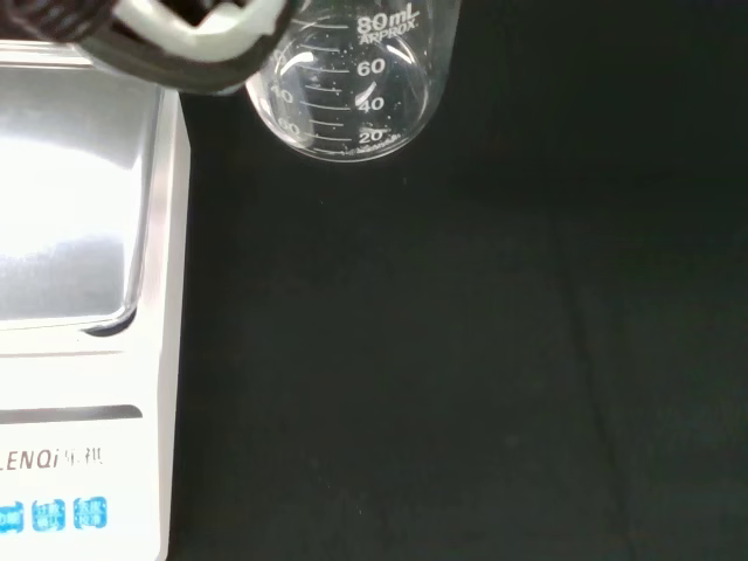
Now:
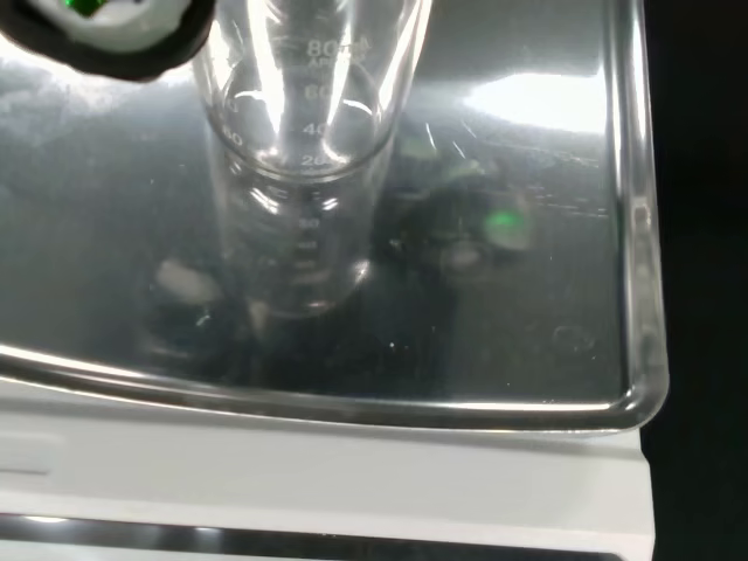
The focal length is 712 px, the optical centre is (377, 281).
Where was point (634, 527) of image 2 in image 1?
[143, 388]
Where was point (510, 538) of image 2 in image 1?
[66, 402]
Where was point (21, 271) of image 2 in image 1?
out of view
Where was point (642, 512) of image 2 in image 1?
[150, 380]
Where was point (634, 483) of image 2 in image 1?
[147, 365]
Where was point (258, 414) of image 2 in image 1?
out of view
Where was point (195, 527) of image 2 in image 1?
out of view
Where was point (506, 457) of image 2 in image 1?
[69, 360]
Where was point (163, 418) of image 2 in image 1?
out of view
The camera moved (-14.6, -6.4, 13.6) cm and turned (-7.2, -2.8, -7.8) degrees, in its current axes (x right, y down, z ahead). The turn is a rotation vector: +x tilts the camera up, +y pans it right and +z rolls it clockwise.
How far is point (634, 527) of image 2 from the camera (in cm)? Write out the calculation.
In image 1: (143, 388)
Lens distortion: small
Corrected for the turn = (143, 388) rotated by (7.2, 2.8, 7.8) degrees = (177, 268)
Shift in x = 177 − 634 = -457 px
Pixels from centre = 177 − 377 = -200 px
Depth = (focal length × move right − pixels from centre × move ahead) ÷ shift = (712 × (-14.6) − (-200) × 13.6) ÷ (-457) = (-10395.2 − (-2720)) ÷ (-457) = -7675.2 ÷ (-457) = 16.8 cm
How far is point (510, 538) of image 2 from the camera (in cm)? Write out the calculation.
In image 1: (66, 402)
Lens distortion: small
Corrected for the turn = (66, 402) rotated by (7.2, 2.8, 7.8) degrees = (102, 271)
Shift in x = 102 − 510 = -408 px
Pixels from centre = 102 − 377 = -275 px
Depth = (focal length × move right − pixels from centre × move ahead) ÷ shift = (712 × (-14.6) − (-275) × 13.6) ÷ (-408) = (-10395.2 − (-3740)) ÷ (-408) = -6655.2 ÷ (-408) = 16.3 cm
